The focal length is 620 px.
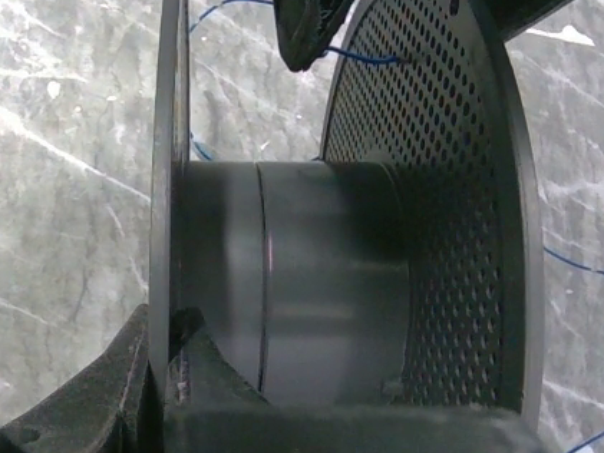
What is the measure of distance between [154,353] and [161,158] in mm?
34

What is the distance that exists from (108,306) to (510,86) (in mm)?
215

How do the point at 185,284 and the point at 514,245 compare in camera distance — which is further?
the point at 185,284

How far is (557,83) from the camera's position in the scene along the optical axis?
1.269 ft

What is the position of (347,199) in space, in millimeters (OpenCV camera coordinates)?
(12, -7, 178)

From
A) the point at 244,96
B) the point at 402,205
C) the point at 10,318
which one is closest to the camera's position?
the point at 402,205

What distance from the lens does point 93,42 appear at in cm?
30.5

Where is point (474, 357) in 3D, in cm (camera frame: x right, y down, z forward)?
(3.5, 2.7, 13.6)

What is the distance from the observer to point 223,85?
1.059ft

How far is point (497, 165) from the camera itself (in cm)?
13.0

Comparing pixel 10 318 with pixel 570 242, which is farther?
pixel 570 242

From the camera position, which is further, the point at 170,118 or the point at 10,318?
the point at 10,318

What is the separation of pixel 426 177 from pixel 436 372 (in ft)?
0.155

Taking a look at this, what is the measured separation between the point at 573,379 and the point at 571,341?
20 millimetres

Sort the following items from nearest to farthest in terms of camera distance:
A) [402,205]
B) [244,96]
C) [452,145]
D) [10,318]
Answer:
1. [452,145]
2. [402,205]
3. [10,318]
4. [244,96]

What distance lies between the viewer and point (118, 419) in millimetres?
77

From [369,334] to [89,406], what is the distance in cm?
10.0

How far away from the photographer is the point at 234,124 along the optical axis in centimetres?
32.1

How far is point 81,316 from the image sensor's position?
0.281m

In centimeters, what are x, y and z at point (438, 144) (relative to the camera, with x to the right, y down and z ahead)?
(3.2, -2.0, 15.8)

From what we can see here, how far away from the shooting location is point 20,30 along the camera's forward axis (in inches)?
11.57

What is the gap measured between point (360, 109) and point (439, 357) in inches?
3.43

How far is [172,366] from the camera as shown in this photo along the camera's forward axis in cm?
10.3
